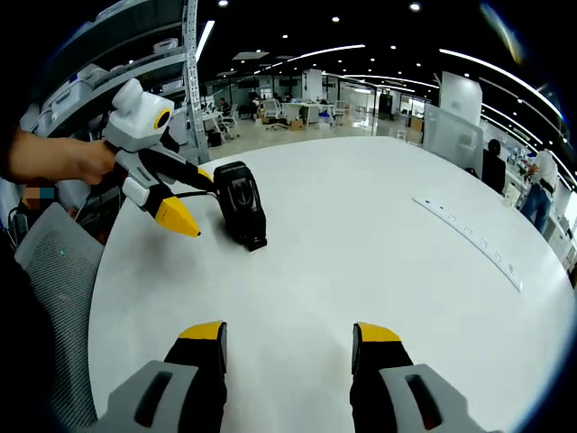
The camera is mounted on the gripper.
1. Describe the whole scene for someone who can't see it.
A white table with a rounded edge fills much of the view, with a black object and a long white strip lying on it. On the left, a hand holds a white, black and yellow gripper-like device near the black object, beside some metal shelving. Behind the table is a large open office with desks, chairs and people.
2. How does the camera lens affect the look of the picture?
Wide-angle distortion with dark corners
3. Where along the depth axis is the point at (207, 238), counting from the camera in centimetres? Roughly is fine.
24 centimeters
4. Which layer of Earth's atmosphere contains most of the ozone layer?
The stratosphere
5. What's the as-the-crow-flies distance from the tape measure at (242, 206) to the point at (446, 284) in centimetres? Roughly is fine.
26 centimeters
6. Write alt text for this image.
A hand-held gripper device reaches toward a black object on a white table in a large open office.
